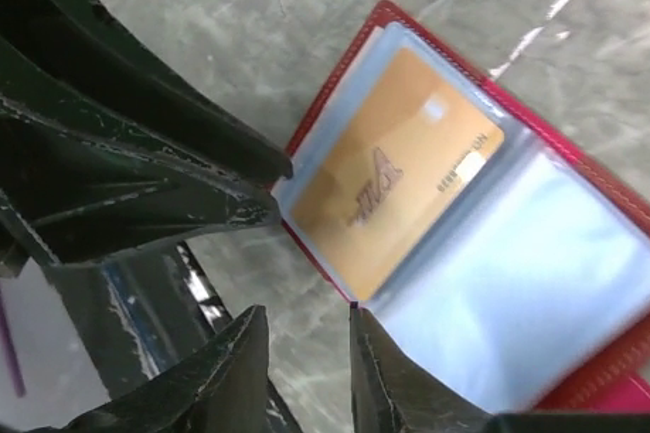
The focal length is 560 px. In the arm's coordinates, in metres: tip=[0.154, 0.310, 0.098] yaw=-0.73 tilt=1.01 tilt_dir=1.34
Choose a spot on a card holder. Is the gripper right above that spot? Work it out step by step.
Card holder: at (504, 307)
Where the gripper would land: (440, 294)
Offset right in the image ~ 0.023 m
Offset up in the image ~ -0.003 m
Image right, in the arm's axes = (cos(yaw), sin(yaw)) = (cos(-0.73), sin(-0.73)) = (0.745, -0.667)
Image up, in the arm's axes = (-sin(yaw), cos(yaw)) = (0.667, 0.745)
Move = offset right * image right + offset up * image up = 0.023 * (0.745, -0.667) + (-0.003) * (0.667, 0.745) = (0.015, -0.018) m
Goal = tip + move = (0.154, 0.310) + (0.015, -0.018) = (0.169, 0.292) m
Distance to move = sqrt(0.015**2 + (-0.018)**2) = 0.023 m
Lined up (within 0.02 m)? 0.023 >= 0.02, so no
